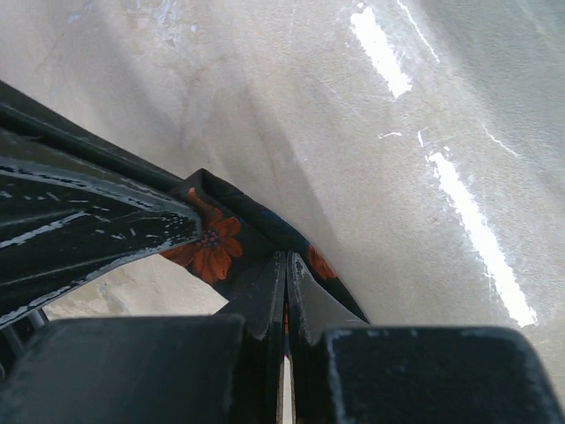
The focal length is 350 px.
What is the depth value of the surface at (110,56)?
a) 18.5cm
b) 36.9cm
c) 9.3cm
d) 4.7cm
a
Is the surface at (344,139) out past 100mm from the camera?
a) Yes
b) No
a
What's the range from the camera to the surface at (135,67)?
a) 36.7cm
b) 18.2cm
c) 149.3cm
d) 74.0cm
b
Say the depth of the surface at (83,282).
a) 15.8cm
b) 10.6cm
b
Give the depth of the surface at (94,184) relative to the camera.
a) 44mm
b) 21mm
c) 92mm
c
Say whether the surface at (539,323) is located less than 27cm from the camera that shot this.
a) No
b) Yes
b
